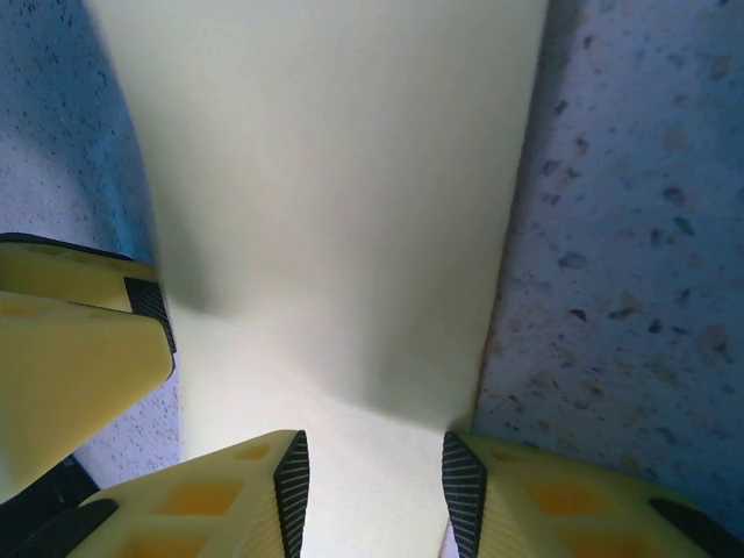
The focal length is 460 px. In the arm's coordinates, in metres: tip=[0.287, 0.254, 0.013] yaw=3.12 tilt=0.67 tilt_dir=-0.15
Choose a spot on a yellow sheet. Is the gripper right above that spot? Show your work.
Yellow sheet: pixel (331, 142)
Spot straight below the gripper: (402, 433)
Gap right in the image ≈ -0.013 m
Gap up in the image ≈ 0.060 m
Image right, in the arm's axes = (cos(yaw), sin(yaw)) = (cos(3.12), sin(3.12)) = (-1.000, 0.022)
Image up, in the arm's axes = (-sin(yaw), cos(yaw)) = (-0.022, -1.000)
Move = gap right × image right + gap up × image up = -0.013 × (-1.000, 0.022) + 0.060 × (-0.022, -1.000) = (0.012, -0.060) m
New position = tip + move = (0.287, 0.254) + (0.012, -0.060) = (0.299, 0.194) m
Distance to move = √(0.012² + (-0.060)²) = 0.061 m
Lined up (within 0.02 m)? 0.061 ≥ 0.02, so no
